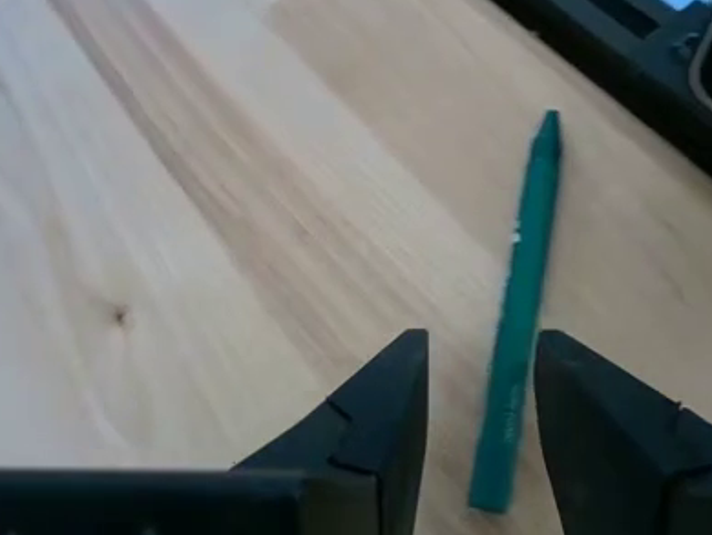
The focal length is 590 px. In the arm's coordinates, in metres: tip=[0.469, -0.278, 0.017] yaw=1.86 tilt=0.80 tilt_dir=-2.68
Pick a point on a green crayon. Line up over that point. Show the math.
Green crayon: pixel (515, 324)
Going straight down, the gripper lands at: (490, 378)
Error right in the picture ≈ 0.006 m
Error up in the picture ≈ 0.012 m
Picture right, in the arm's axes = (cos(yaw), sin(yaw)) = (cos(1.86), sin(1.86)) = (-0.285, 0.958)
Picture up, in the arm's axes = (-sin(yaw), cos(yaw)) = (-0.958, -0.285)
Move = error right × picture right + error up × picture up = 0.006 × (-0.285, 0.958) + 0.012 × (-0.958, -0.285) = (-0.013, 0.002) m
Target = tip + move = (0.469, -0.278) + (-0.013, 0.002) = (0.456, -0.276) m
Distance to move = √((-0.013)² + 0.002²) = 0.013 m
Lined up before the move (within 0.02 m)? 0.013 < 0.02, so yes
